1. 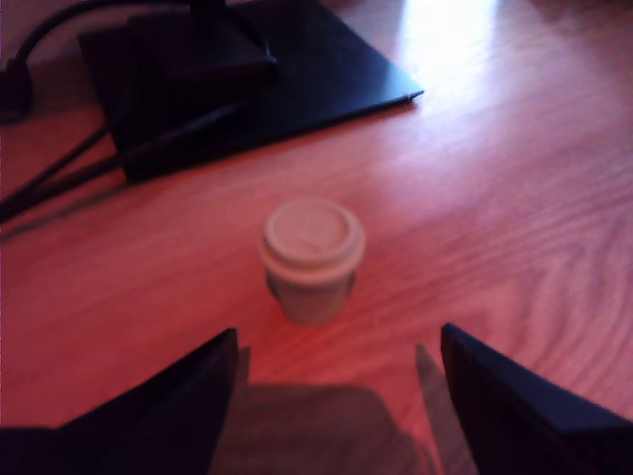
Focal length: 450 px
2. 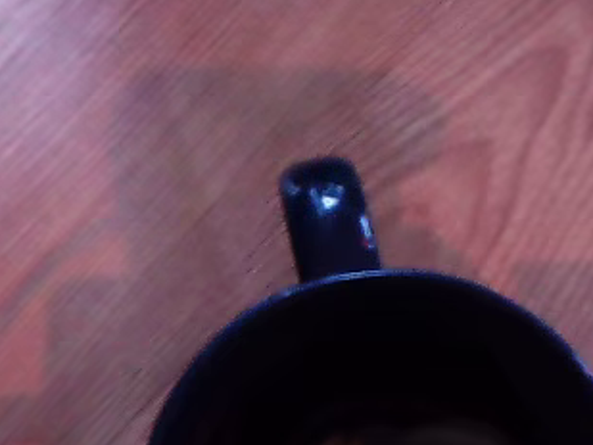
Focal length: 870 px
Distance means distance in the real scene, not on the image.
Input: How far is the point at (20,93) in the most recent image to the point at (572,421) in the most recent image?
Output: 19.6 cm.
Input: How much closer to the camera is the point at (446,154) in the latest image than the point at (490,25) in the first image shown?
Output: 9.6 cm.
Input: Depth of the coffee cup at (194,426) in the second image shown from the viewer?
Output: 15.2 cm.
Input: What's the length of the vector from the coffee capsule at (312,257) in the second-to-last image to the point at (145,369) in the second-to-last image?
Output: 7.5 cm.
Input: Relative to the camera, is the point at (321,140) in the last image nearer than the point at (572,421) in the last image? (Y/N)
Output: N.
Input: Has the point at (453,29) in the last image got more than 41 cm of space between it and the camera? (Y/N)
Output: N.
